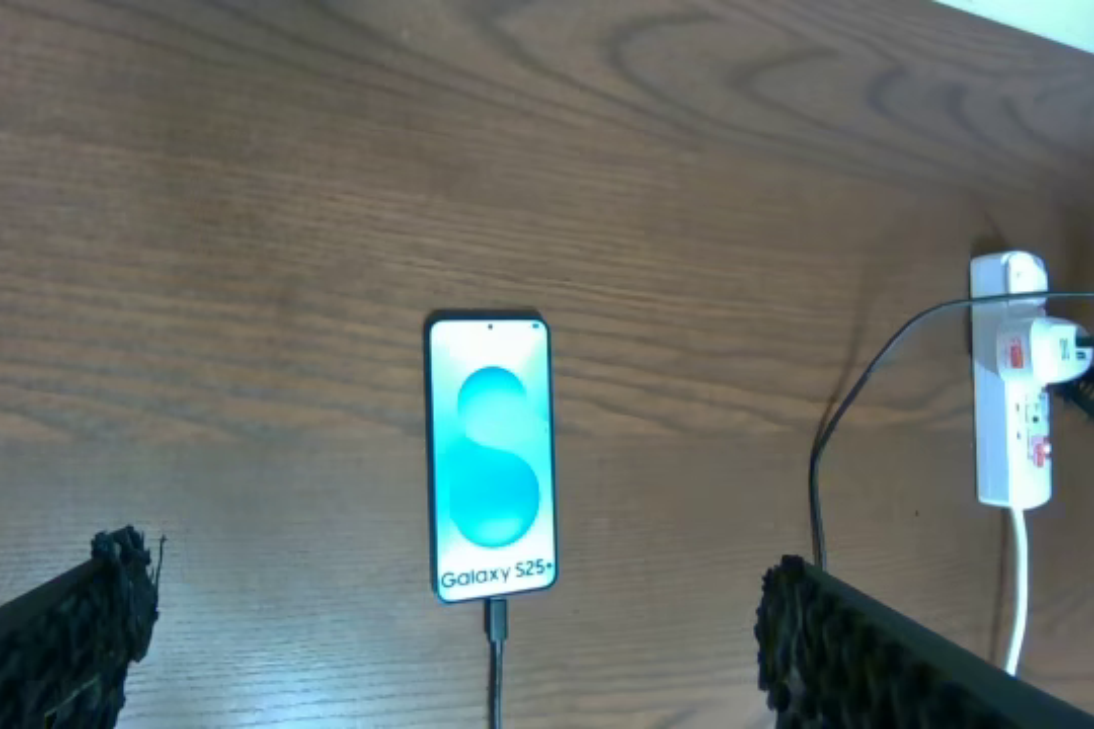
the phone broader than 3 cm
(yes/no)
Yes
The length of the phone is what? Round it. Tell me briefly.
That's around 16 cm.
depth from camera for the phone
Round it. Tell me briefly.
I'd estimate 37 cm.
